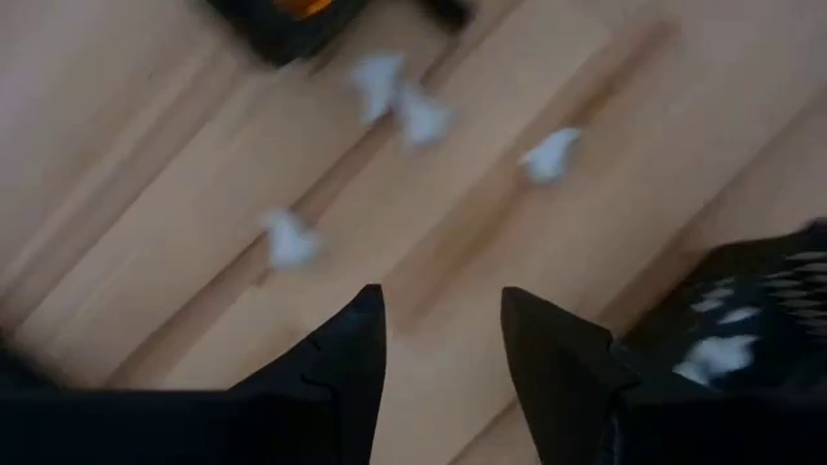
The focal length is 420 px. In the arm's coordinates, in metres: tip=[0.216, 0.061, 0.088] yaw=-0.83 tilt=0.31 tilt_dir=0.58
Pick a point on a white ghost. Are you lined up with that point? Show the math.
White ghost: pixel (544, 160)
Spot straight below the gripper: (427, 267)
Error right in the image ≈ 0.054 m
Error up in the image ≈ 0.051 m
Image right, in the arm's axes = (cos(yaw), sin(yaw)) = (cos(-0.83), sin(-0.83)) = (0.675, -0.738)
Image up, in the arm's axes = (-sin(yaw), cos(yaw)) = (0.738, 0.675)
Move = error right × image right + error up × image up = 0.054 × (0.675, -0.738) + 0.051 × (0.738, 0.675) = (0.074, -0.005) m
Goal = tip + move = (0.216, 0.061) + (0.074, -0.005) = (0.290, 0.056) m
Length of the move = √(0.074² + (-0.005)²) = 0.074 m
Lined up (within 0.02 m)? 0.074 ≥ 0.02, so no
